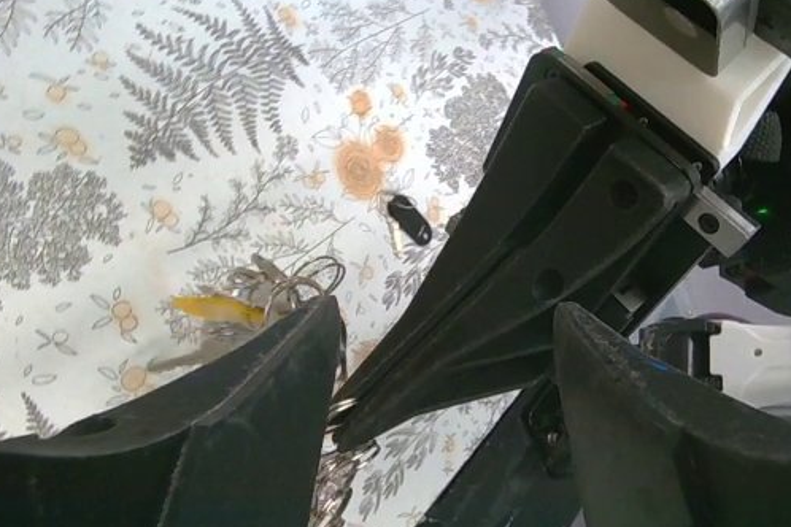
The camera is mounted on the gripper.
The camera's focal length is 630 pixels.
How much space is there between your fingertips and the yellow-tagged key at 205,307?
around 0.253 metres
